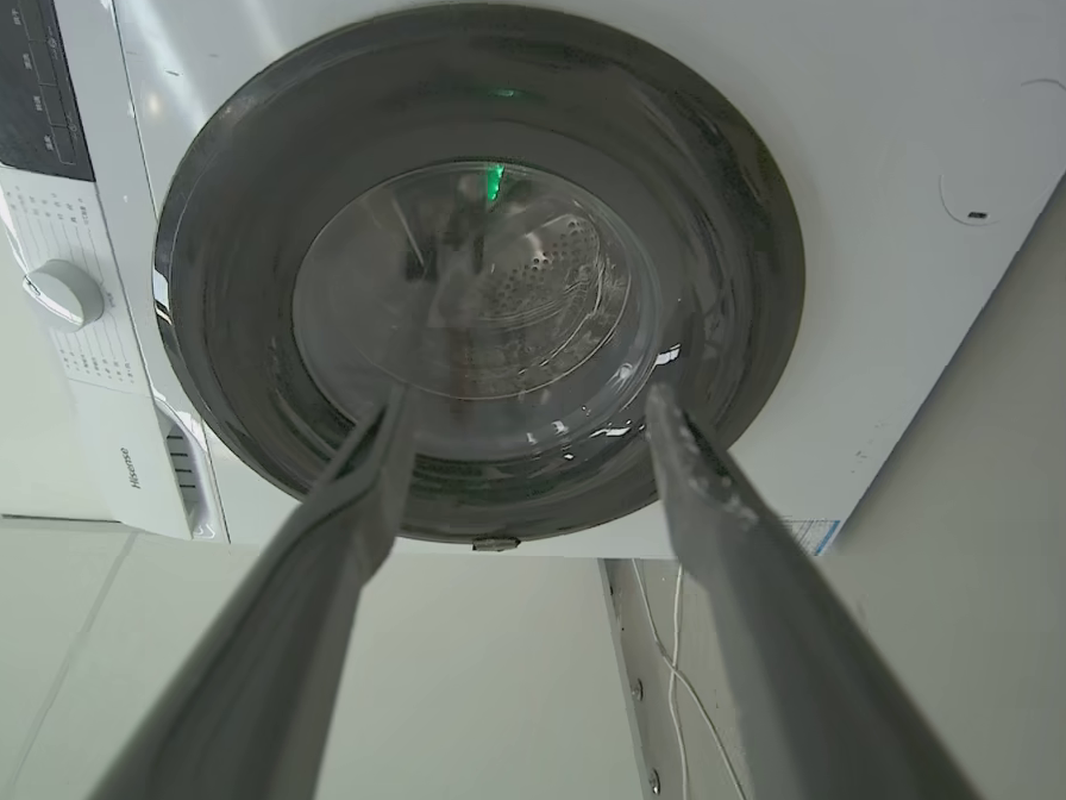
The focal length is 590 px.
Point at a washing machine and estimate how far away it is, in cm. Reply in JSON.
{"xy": [353, 126], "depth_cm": 34.9}
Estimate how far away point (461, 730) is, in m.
1.24
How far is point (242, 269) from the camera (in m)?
0.40
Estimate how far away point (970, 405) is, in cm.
55.1
